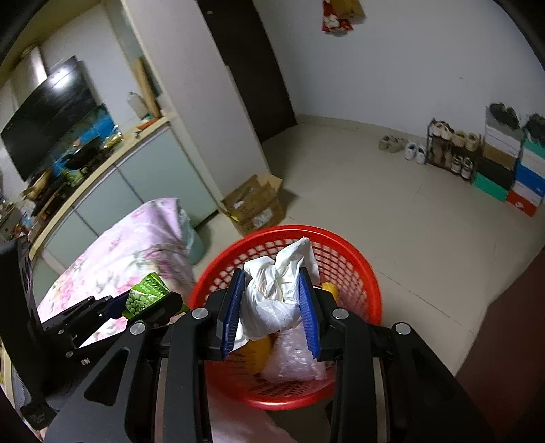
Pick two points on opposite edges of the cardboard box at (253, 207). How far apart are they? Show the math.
Physical span ~ 31.1 cm
Endpoints: (233, 224), (279, 188)
Apparent span = sqrt((279 - 233)**2 + (224 - 188)**2) = 58 px
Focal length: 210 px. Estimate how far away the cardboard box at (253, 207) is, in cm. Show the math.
Depth = focal length * physical span / apparent span = 210 * 31.1 / 58 = 112.6 cm
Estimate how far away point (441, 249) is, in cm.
75.9
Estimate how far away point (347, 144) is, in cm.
160.8
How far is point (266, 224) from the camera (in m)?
1.169
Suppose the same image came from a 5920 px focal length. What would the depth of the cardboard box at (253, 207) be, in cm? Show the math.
Depth = focal length * physical span / apparent span = 5920 * 31.1 / 58 = 3174.3 cm
